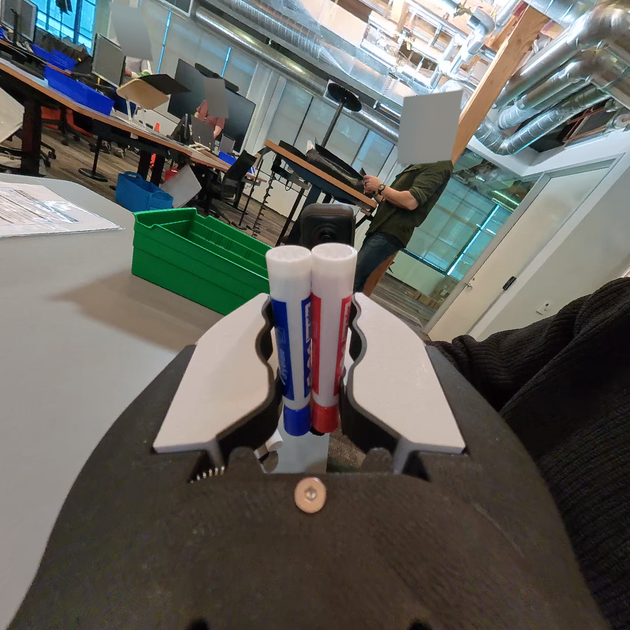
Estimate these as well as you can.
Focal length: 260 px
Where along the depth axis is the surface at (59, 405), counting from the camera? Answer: about 9.0 in
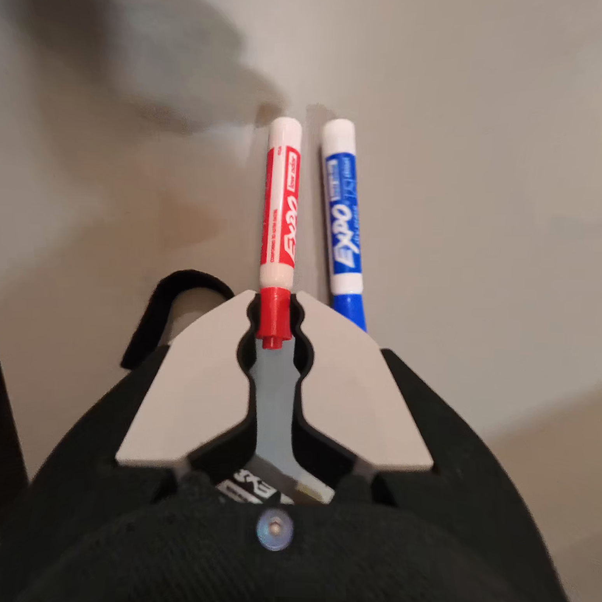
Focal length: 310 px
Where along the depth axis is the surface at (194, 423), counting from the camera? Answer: about 2.7 in
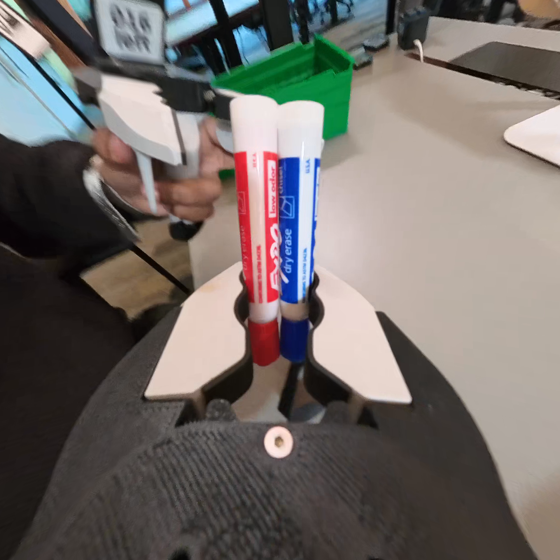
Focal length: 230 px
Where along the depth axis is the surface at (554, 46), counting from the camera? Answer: about 15.9 in
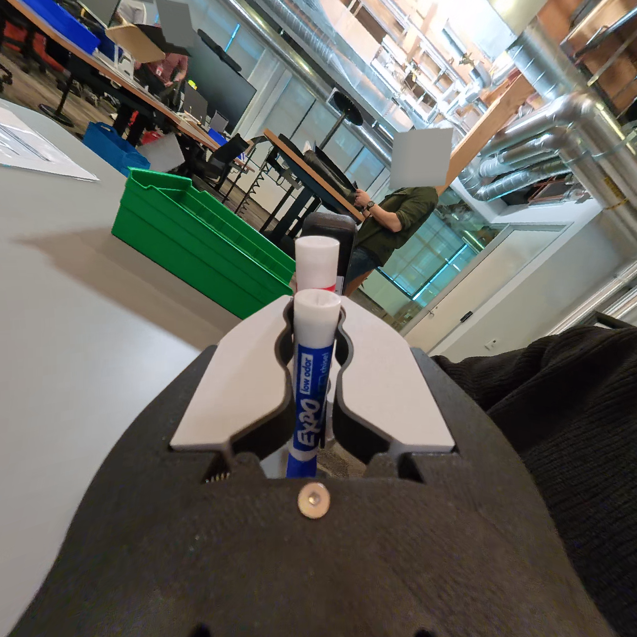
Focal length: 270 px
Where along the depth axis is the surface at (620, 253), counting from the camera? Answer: about 98.4 in
